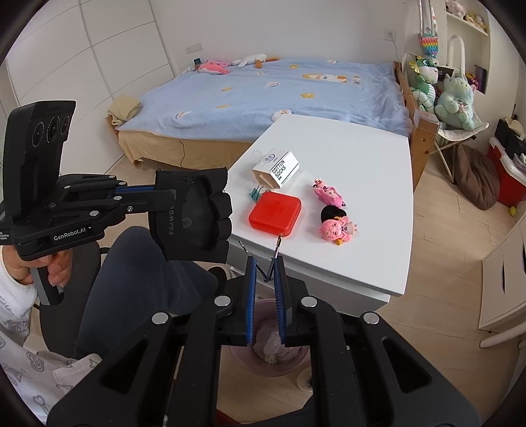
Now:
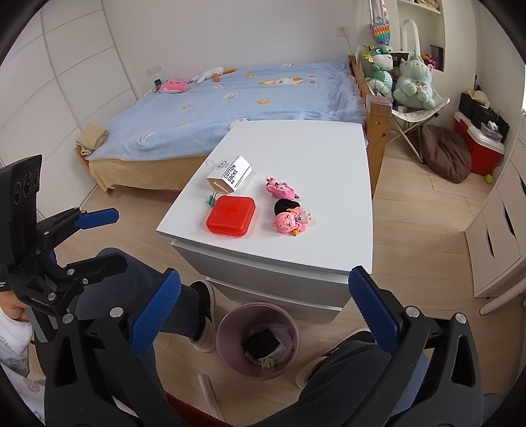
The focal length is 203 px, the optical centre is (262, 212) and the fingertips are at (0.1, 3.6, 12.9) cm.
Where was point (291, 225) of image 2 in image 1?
[337, 233]
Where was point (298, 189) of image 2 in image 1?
[345, 196]
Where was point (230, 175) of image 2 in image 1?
[278, 171]
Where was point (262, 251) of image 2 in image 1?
[305, 256]
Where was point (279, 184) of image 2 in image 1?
[327, 189]
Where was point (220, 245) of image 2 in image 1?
[262, 243]
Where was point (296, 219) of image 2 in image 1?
[342, 228]
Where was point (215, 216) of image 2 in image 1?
[259, 212]
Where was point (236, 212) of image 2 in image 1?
[282, 211]
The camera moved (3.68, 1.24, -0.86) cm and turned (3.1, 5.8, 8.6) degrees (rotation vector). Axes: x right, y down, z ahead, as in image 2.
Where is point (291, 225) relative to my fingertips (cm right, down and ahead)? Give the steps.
Same point in image 1: (337, 233)
Lens distortion: too large to triangulate
Depth by eye ≈ 26.1 cm
Right of the camera = (x − centre x) × depth ÷ focal length = (291 − 262) × 26.1 ÷ 203 = 3.7 cm
Down from the camera = (y − centre y) × depth ÷ focal length = (225 − 212) × 26.1 ÷ 203 = 1.7 cm
Offset = (right, down, depth) − fingertips = (3.7, 1.7, 26.1) − (0.1, 3.6, 12.9) = (3.6, -1.9, 13.2) cm
Between the fingers? no
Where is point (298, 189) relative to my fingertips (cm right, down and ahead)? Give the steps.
Same point in image 1: (345, 196)
Lens distortion: too large to triangulate
Depth by eye ≈ 32.3 cm
Right of the camera ≈ 5.9 cm
Down from the camera ≈ -3.9 cm
Offset = (right, down, depth) − fingertips = (5.9, -3.9, 32.3) − (0.1, 3.6, 12.9) = (5.8, -7.5, 19.4) cm
Between the fingers? no
